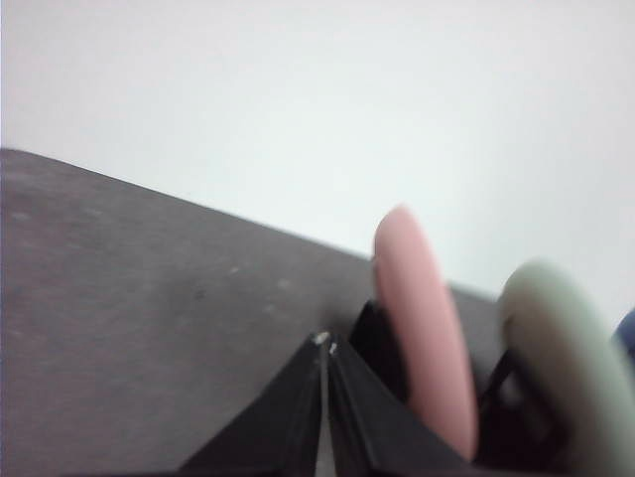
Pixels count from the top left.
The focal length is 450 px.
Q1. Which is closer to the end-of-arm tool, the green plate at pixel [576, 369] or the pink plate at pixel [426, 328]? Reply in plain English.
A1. Go with the pink plate.

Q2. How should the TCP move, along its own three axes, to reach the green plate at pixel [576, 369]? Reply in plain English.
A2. It's 0.181 m right, 0.132 m down and 0.169 m forward in the gripper's frame.

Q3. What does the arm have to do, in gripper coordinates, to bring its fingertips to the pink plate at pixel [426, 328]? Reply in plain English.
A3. The fingertips will meet the pink plate at pixel [426, 328] after a gripper-frame move of 0.062 m right, 0.079 m down and 0.138 m forward.

